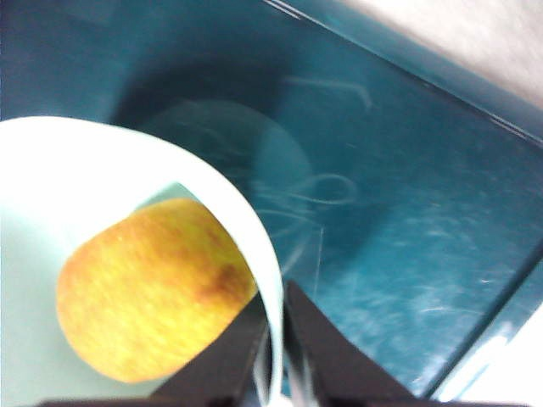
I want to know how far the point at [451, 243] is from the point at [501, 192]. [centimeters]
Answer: They're about 2.7 cm apart.
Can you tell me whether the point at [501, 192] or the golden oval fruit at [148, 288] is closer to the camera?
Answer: The golden oval fruit at [148, 288] is nearer the lens.
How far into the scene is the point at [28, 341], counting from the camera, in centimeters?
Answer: 13.8 cm, roughly.
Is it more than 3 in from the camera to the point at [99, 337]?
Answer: Yes
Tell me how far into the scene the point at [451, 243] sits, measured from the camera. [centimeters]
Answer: Estimated at 15.8 cm.
